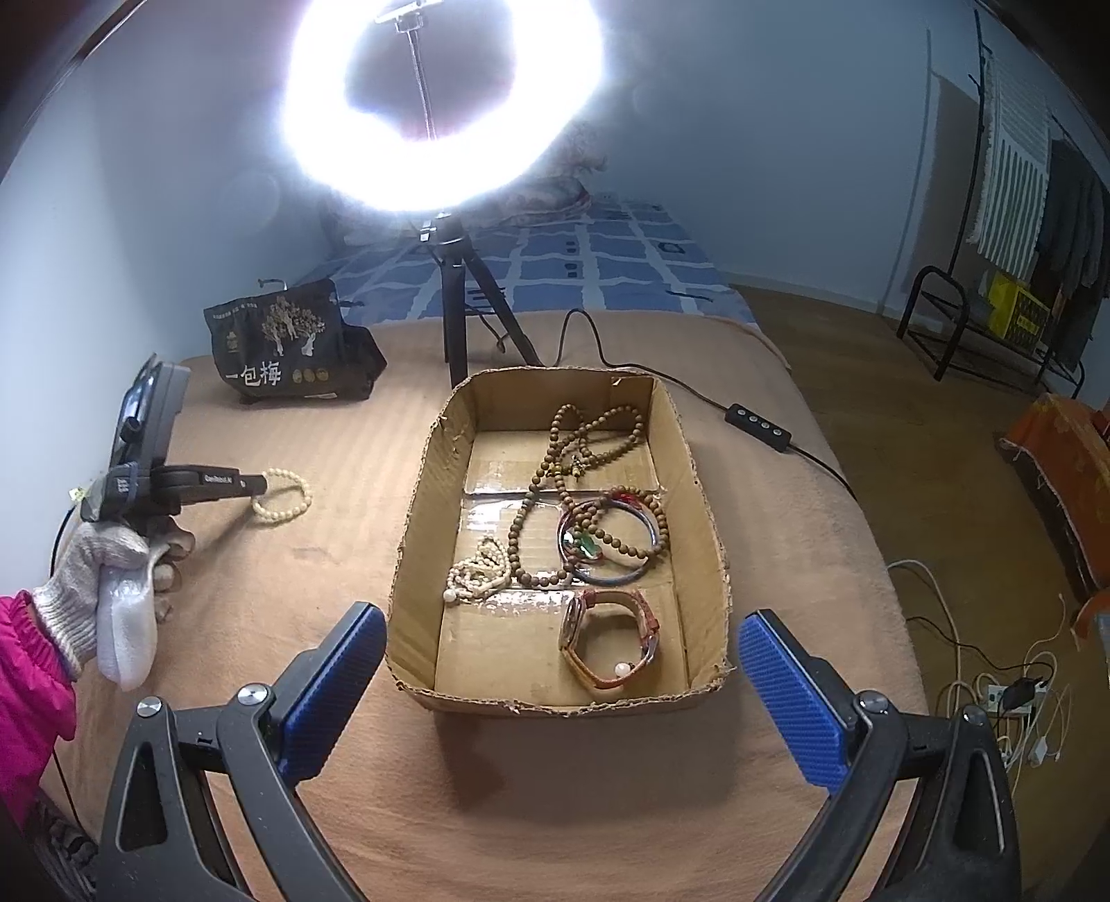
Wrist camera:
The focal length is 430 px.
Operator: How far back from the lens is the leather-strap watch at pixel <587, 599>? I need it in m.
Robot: About 0.246 m from the camera.
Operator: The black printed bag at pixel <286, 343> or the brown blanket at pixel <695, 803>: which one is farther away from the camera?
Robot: The black printed bag is farther.
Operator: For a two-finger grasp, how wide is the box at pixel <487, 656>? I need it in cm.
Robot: Maybe 18.5 cm.
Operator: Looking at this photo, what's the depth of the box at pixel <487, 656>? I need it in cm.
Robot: Maybe 24.4 cm.
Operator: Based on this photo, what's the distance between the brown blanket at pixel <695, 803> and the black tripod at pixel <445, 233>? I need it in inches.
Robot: ~18.3 in
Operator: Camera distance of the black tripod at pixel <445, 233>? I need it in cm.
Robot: It's about 32.7 cm away.
